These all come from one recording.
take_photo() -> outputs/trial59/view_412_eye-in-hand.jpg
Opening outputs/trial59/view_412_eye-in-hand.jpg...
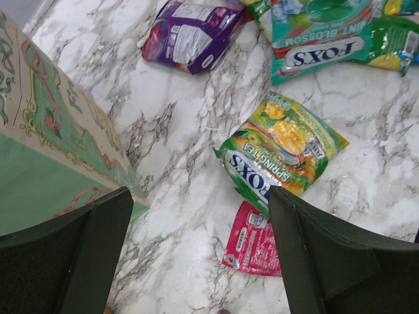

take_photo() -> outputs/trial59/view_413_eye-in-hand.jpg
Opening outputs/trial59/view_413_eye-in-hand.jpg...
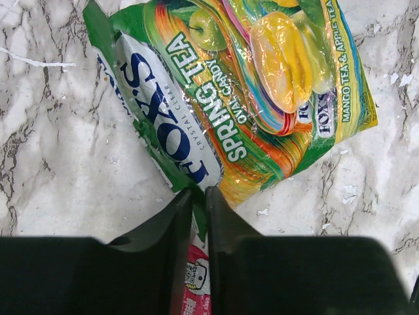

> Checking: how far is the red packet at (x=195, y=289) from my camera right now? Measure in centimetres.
approx. 15.6 centimetres
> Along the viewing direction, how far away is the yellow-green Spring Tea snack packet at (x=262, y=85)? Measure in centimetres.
approx. 12.9 centimetres
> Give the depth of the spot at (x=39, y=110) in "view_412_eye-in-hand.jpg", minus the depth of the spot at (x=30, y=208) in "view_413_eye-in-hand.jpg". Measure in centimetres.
3.6 centimetres
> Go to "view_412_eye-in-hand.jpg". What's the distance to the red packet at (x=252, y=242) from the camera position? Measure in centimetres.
approx. 33.0 centimetres
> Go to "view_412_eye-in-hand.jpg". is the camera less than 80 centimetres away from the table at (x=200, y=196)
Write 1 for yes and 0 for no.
1
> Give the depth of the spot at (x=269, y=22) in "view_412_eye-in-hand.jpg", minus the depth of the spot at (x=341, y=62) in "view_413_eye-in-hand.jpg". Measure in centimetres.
24.2 centimetres
